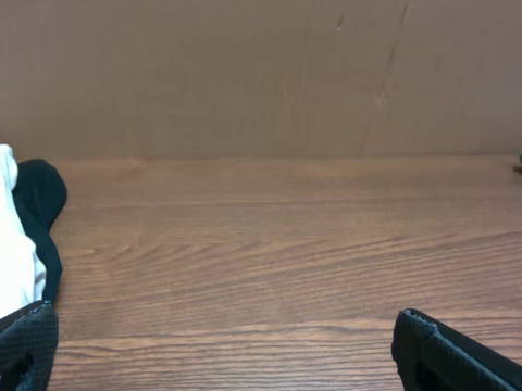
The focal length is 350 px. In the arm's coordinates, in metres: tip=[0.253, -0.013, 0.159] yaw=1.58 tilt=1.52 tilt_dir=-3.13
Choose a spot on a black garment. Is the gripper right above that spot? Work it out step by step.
Black garment: at (39, 193)
Going straight down, the gripper lands: below the picture
Offset right in the picture ≈ -0.233 m
Offset up in the picture ≈ 0.325 m
Picture right, in the arm's axes = (cos(yaw), sin(yaw)) = (cos(1.58), sin(1.58)) = (-0.009, 1.000)
Picture up, in the arm's axes = (-sin(yaw), cos(yaw)) = (-1.000, -0.009)
Move = offset right × picture right + offset up × picture up = -0.233 × (-0.009, 1.000) + 0.325 × (-1.000, -0.009) = (-0.323, -0.236) m
New position = tip + move = (0.253, -0.013) + (-0.323, -0.236) = (-0.070, -0.249) m
Length of the move = √((-0.323)² + (-0.236)²) = 0.400 m
Lined up (within 0.02 m)? 0.400 ≥ 0.02, so no
